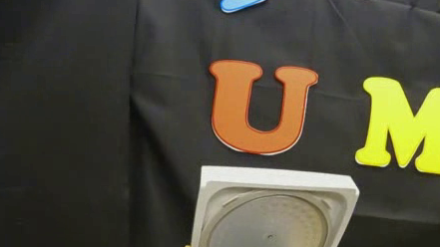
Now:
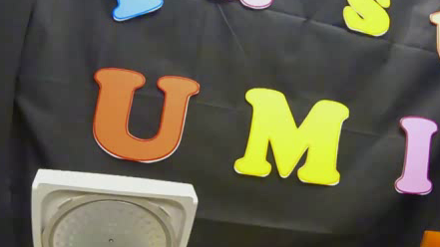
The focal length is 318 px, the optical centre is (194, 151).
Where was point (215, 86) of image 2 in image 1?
[332, 75]
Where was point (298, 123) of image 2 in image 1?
[415, 111]
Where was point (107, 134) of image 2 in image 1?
[226, 127]
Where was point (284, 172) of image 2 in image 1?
[403, 162]
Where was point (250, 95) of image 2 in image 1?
[368, 84]
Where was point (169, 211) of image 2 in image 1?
[331, 204]
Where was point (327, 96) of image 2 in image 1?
[439, 83]
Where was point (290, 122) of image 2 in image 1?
[407, 110]
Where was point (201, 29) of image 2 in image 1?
[311, 19]
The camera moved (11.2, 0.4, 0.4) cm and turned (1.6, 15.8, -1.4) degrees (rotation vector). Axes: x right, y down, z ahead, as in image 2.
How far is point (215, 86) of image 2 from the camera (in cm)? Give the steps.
Same point in image 1: (332, 75)
Lens distortion: too large to triangulate
Depth ≈ 97.1 cm
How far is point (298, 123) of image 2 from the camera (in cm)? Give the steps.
Same point in image 1: (415, 111)
Lens distortion: too large to triangulate
Depth ≈ 96.9 cm
